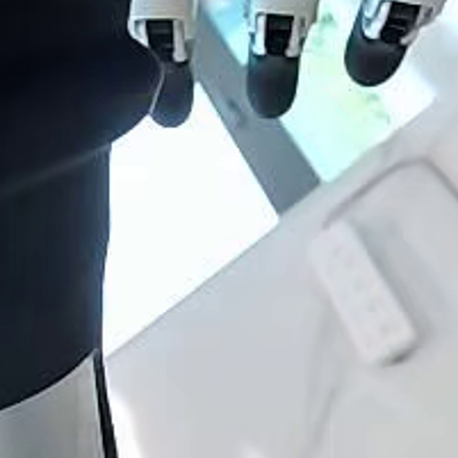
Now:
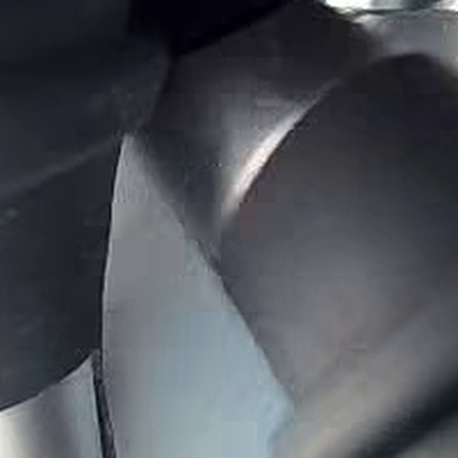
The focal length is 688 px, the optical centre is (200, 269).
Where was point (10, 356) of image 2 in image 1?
on the gripper
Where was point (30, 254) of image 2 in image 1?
on the gripper
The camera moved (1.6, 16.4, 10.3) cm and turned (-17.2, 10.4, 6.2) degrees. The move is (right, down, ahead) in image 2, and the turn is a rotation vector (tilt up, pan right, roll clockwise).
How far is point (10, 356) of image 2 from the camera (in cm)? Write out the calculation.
In image 1: it moves with the camera, so can't triangulate
Estimated depth ≈ 6.3 cm
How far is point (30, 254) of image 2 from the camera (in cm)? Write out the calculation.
In image 1: it moves with the camera, so can't triangulate
Estimated depth ≈ 5.8 cm
